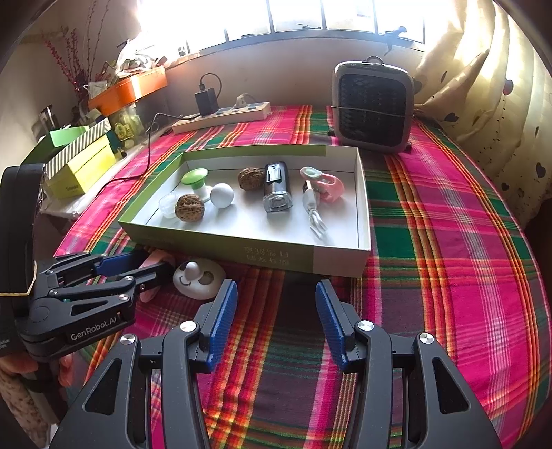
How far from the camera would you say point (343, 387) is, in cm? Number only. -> 10.2
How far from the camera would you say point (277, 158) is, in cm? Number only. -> 25.2
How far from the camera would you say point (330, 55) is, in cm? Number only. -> 39.2
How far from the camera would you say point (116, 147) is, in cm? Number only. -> 51.8
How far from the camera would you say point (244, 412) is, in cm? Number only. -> 9.7
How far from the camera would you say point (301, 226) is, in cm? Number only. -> 19.4
